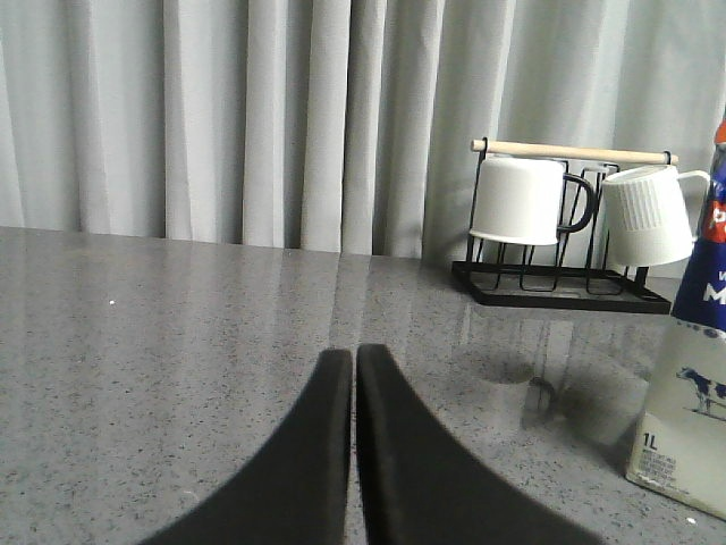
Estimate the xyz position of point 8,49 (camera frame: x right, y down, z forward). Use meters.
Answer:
(-0.446, -0.248, 0.702)

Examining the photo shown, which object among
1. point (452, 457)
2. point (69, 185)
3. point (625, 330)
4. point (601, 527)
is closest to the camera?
point (452, 457)

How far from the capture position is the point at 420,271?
0.711m

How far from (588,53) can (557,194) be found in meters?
0.233

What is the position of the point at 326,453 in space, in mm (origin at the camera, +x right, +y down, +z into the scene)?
(-5, 28, 76)

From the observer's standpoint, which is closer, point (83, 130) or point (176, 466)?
point (176, 466)

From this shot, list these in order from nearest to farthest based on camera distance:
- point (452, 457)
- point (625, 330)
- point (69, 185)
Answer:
point (452, 457) < point (625, 330) < point (69, 185)

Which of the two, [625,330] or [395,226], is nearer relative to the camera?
[625,330]

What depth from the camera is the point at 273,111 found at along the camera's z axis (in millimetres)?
718

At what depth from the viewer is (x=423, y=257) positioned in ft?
2.619

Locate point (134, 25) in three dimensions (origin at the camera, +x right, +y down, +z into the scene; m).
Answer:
(-0.289, -0.280, 0.708)

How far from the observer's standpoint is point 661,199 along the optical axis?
1.907 ft

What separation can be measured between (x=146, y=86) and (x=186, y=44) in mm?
84

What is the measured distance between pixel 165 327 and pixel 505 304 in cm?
35.3

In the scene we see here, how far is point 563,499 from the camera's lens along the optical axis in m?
0.312

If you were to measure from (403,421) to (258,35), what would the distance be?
0.689m

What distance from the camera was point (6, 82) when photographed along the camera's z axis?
71.0cm

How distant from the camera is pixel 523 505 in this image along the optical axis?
0.211 feet

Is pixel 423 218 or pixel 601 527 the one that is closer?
pixel 601 527

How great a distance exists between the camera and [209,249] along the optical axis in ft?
2.378

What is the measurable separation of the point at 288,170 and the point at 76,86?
28.1cm

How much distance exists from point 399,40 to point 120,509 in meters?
0.632

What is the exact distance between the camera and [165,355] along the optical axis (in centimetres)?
43.4
